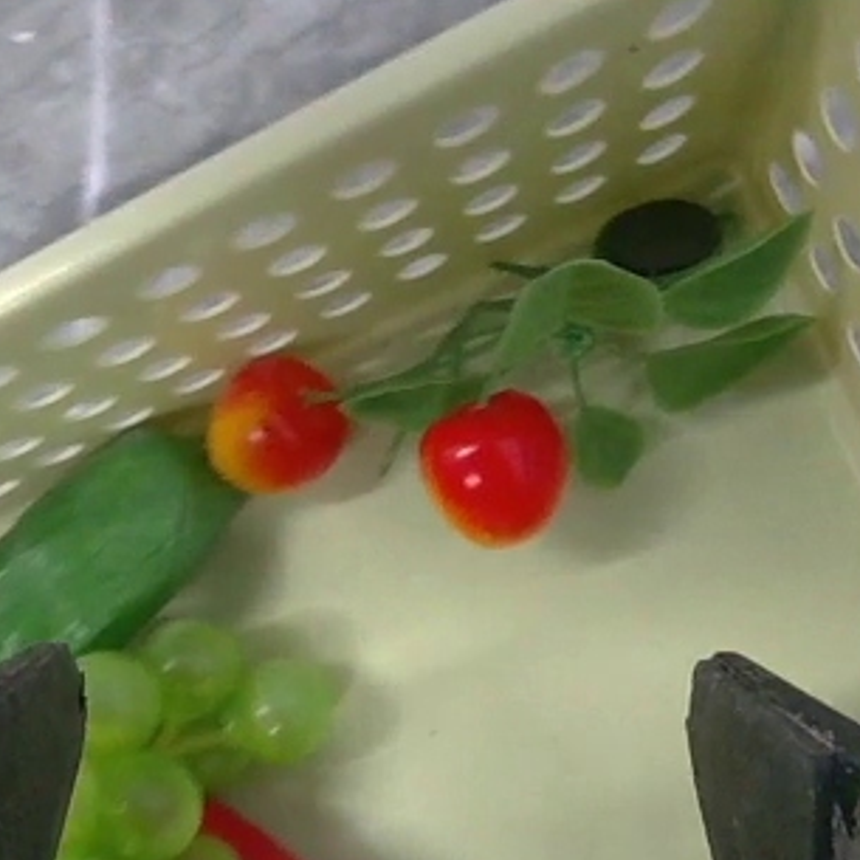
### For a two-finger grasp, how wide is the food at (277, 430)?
2.4 cm or so.

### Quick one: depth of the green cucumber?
Estimated at 19.1 cm.

